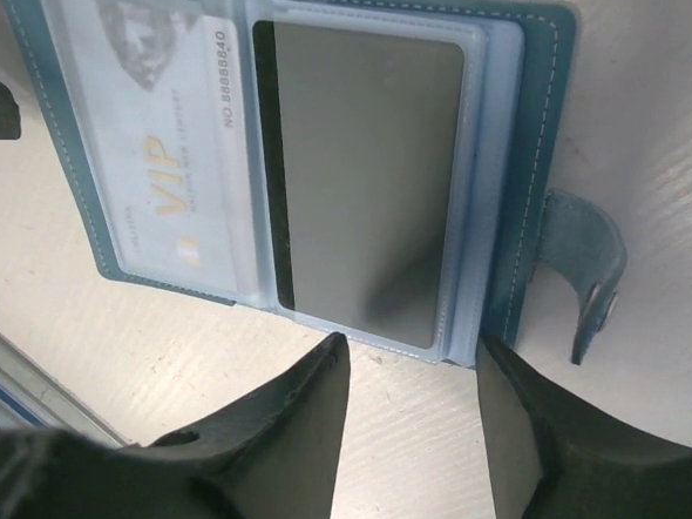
Would a rule saying the gripper must be to the right of the silvery VIP card at pixel [170, 149], in the camera's view, be satisfied? Answer in JSON. Answer: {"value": "yes"}
Of right or left, which half of the picture lacks the part of the card holder at pixel [542, 137]? Answer in JSON. Answer: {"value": "left"}
